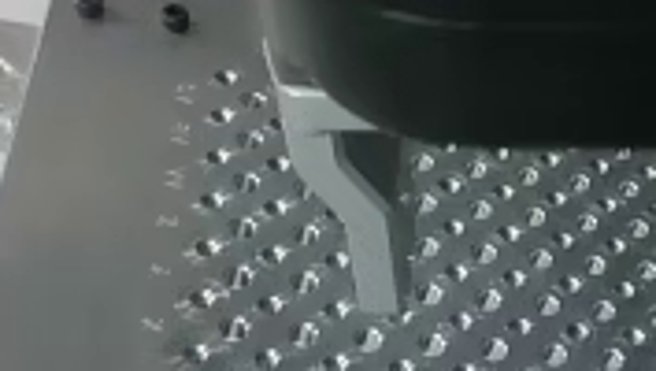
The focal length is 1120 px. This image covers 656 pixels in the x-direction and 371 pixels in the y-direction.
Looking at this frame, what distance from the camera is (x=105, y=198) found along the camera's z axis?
0.372 m

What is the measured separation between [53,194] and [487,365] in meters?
0.144

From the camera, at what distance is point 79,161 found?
380 mm

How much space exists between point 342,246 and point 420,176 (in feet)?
0.154

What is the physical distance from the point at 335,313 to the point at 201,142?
0.080 metres

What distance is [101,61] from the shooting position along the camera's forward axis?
0.413 meters

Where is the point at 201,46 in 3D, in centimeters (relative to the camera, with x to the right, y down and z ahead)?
(-4.5, -5.1, 42.8)

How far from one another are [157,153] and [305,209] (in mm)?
52

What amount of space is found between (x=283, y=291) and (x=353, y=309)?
0.022 meters

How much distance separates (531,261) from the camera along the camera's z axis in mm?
384

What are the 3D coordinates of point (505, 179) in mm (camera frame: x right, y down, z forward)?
(64, -2, 406)

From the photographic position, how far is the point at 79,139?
0.387 m

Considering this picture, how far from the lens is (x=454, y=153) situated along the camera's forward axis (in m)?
0.411

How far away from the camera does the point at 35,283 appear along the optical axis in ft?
1.133

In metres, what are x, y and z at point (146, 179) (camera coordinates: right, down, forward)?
(-0.057, -0.002, 0.380)

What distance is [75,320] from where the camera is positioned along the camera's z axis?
13.33 inches

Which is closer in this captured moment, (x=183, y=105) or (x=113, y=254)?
(x=113, y=254)

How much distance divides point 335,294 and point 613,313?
95 millimetres

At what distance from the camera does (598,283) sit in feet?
1.239
